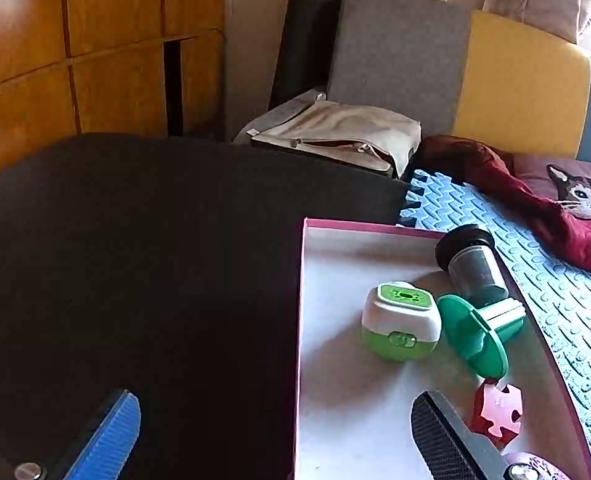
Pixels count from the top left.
Query: Straight-line distance, the surface at x=212, y=448 to the surface at x=249, y=25 in inches? Round it.
Result: 58 inches
Query: Straight-line distance, the surface at x=366, y=386 to the surface at x=440, y=0 in inches? Round it.
Result: 44 inches
Query: Straight-line distance, the surface at x=155, y=53 to the surface at x=321, y=109 in inches? Round it.
Result: 22 inches
Query: Depth of the surface at x=440, y=0 from the viewer in inches? Round it.
Result: 35 inches
